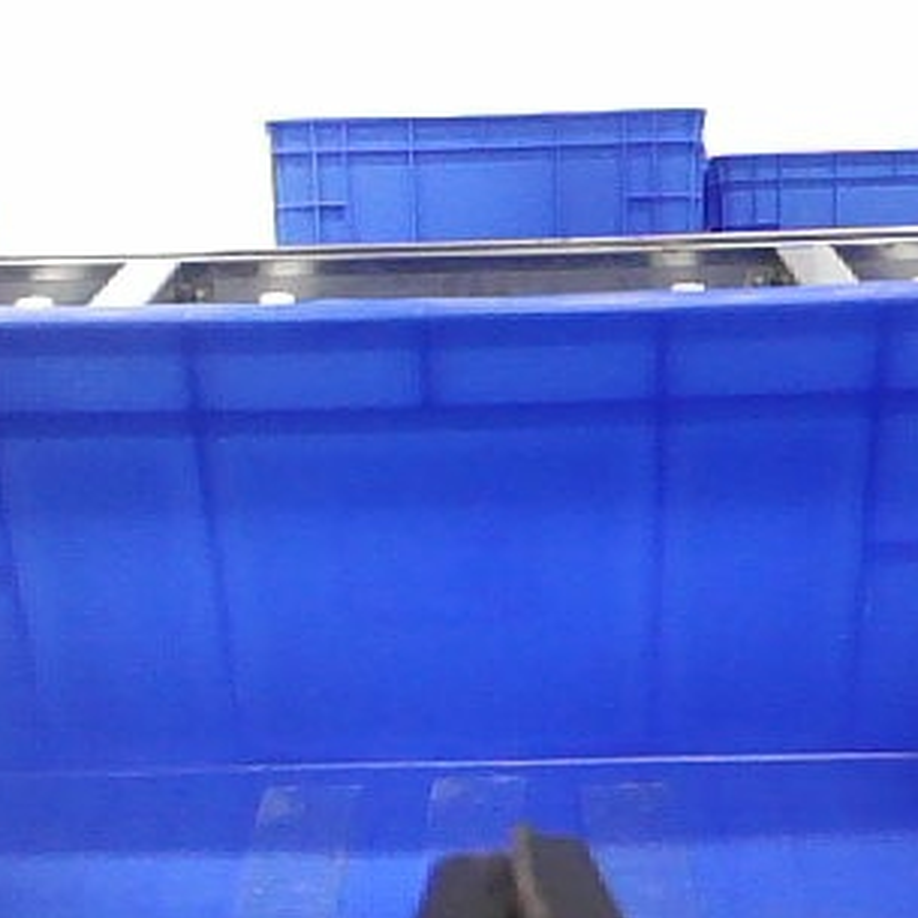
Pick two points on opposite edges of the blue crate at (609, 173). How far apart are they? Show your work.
True span ≈ 37.8 cm
Opposite edges: (276, 184), (704, 171)
Span in pixels = √((704 − 276)² + (184 − 171)²) = 428 px
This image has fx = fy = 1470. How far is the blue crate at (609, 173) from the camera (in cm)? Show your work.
Distance from the camera = focal length × true span ÷ span in pixels = 1470 × 37.8 ÷ 428 = 129.8 cm
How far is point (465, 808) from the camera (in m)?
0.46
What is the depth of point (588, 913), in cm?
10.1
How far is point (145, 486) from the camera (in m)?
0.44
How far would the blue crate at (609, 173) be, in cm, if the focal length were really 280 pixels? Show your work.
Distance from the camera = focal length × true span ÷ span in pixels = 280 × 37.8 ÷ 428 = 24.7 cm
